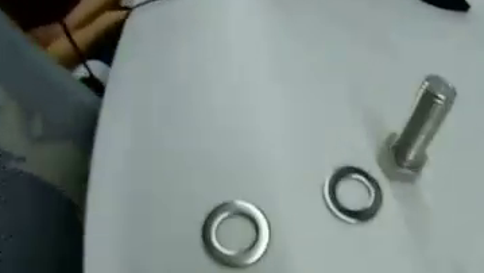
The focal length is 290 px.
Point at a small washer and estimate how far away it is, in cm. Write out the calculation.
Pixel: (228, 257)
Edge pixels: (202, 233), (268, 233)
Size in the image = 268 - 202 = 66 px
True size: about 3.5 cm
Depth = focal length * true size / size in the image = 290 * 3.5 / 66 = 15.4 cm
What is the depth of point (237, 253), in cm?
14.5
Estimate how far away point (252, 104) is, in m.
0.200
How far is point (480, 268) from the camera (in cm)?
12.6
